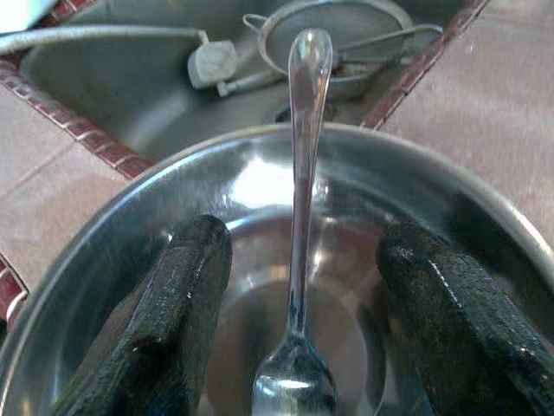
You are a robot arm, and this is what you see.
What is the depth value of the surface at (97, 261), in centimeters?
12.1 centimeters.
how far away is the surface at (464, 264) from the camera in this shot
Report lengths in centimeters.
7.2 centimeters.
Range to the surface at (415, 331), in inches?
3.2 inches.
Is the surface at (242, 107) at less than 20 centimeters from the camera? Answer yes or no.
No.
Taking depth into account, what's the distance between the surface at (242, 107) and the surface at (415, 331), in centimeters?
39.8 centimeters.
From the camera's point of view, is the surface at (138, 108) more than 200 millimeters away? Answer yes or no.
Yes.
